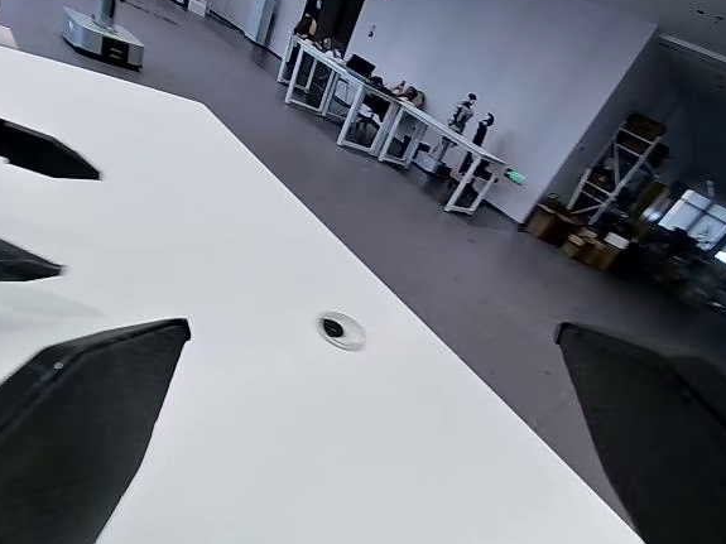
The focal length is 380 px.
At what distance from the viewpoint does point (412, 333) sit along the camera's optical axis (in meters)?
0.465

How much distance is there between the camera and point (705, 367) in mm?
58

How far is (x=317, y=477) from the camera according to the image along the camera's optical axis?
0.258 m

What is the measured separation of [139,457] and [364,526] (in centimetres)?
21.3

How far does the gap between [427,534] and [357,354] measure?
0.580 feet

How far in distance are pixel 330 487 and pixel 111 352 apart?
231mm

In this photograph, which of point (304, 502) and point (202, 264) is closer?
point (304, 502)

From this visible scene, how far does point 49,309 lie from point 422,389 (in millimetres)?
320

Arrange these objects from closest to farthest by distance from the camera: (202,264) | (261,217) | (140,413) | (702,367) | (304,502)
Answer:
(702,367) → (140,413) → (304,502) → (202,264) → (261,217)

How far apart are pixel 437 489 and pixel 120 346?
28.9 centimetres

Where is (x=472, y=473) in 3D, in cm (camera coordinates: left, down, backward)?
(-9.6, 17.6, -31.7)

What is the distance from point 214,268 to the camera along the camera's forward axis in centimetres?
41.3

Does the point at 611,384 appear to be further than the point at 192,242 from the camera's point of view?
No

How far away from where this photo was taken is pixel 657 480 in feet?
0.193

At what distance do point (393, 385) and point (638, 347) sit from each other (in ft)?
1.052

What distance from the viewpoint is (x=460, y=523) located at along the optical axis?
0.893ft

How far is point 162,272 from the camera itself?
0.376m

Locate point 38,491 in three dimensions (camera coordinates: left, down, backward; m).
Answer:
(0.044, 0.030, -0.051)

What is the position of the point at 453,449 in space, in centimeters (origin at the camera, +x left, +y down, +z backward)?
(-8.2, 16.1, -33.1)

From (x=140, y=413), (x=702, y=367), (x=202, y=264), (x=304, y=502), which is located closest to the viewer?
(x=702, y=367)

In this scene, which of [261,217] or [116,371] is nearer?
[116,371]

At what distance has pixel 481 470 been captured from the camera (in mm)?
325

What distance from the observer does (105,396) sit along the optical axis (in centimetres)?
6.7
